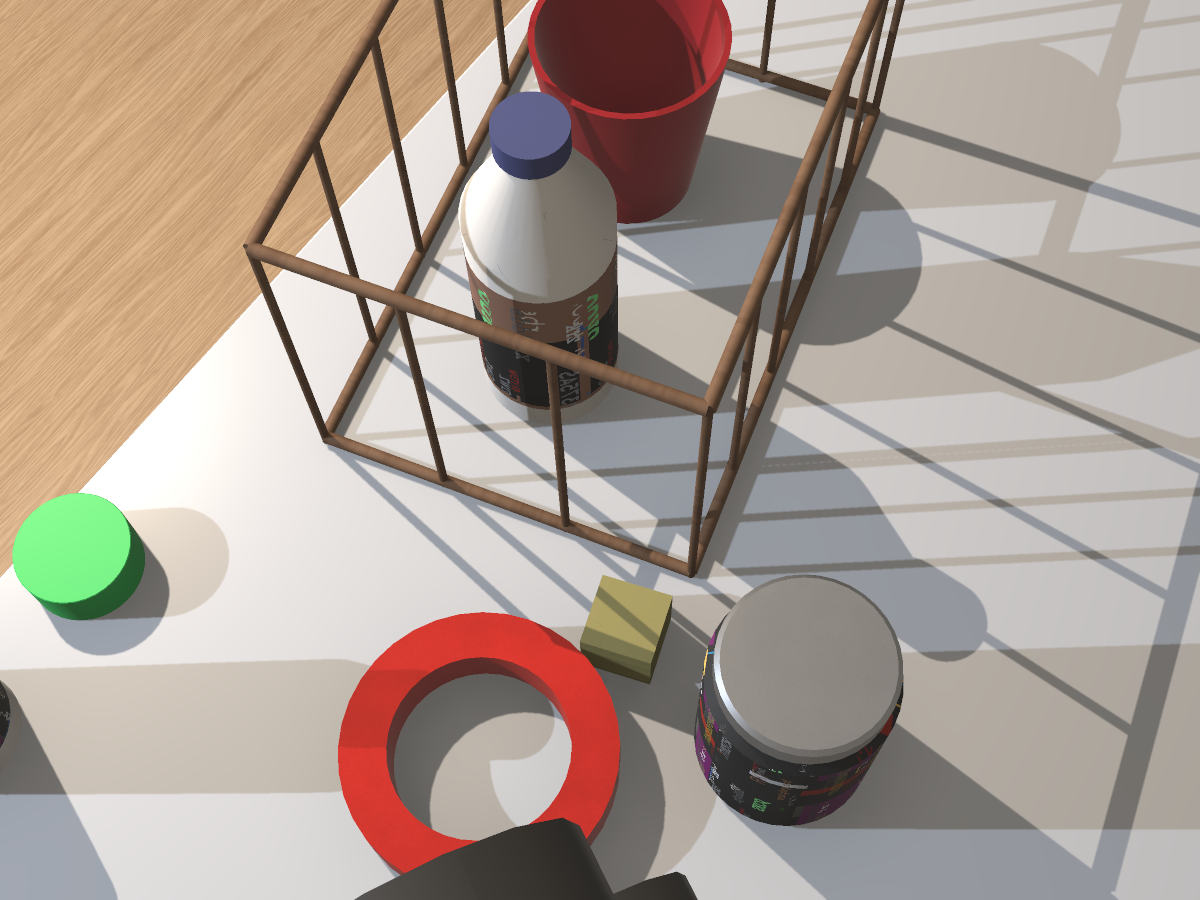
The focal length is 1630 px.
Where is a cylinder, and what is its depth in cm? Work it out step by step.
Pixel: (79, 556)
Edges: (34, 511), (125, 601)
Size in the image = √((125 - 34)² + (601 - 511)²) = 128 px
Real size ≈ 5.6 cm
Depth = focal length · real size / size in the image = 1630 · 5.6 / 128 = 71.3 cm
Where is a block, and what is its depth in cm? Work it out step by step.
Pixel: (626, 629)
Edges: (611, 672), (639, 586)
Size in the image = √((639 - 611)² + (672 - 586)²) = 90 px
Real size ≈ 4.0 cm
Depth = focal length · real size / size in the image = 1630 · 4.0 / 90 = 72.4 cm
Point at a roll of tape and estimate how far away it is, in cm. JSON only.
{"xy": [449, 661], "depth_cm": 68.0}
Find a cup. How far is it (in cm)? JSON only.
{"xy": [634, 78], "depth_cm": 79.3}
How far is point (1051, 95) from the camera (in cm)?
82.3
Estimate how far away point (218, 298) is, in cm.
162.2
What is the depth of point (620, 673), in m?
0.70
